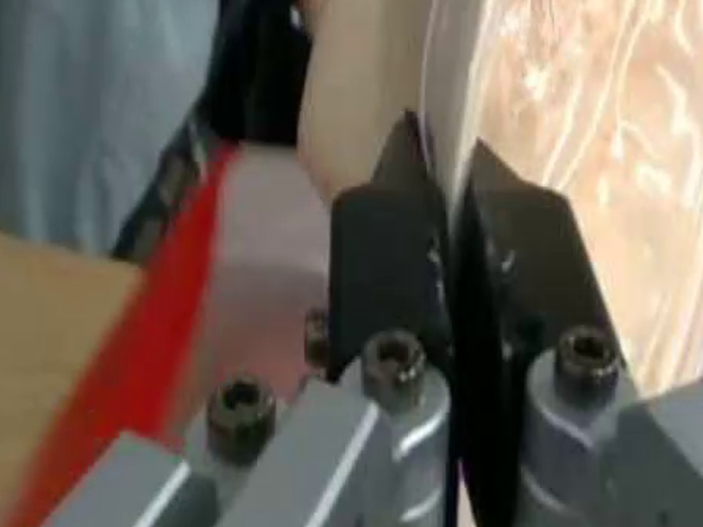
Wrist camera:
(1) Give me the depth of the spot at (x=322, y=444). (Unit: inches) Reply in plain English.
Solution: About 3.3 inches.
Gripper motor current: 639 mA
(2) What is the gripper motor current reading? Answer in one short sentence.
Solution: The gripper motor current is 639 mA.
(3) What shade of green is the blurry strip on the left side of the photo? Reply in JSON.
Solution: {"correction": "The blurry strip on the left is not green.", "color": "bright red"}
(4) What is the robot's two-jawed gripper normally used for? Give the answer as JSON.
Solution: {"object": "two-jawed gripper", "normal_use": "grasping and holding objects"}
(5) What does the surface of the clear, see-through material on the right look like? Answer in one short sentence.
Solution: It is shiny and wrinkled, with bright streaks of reflected light.
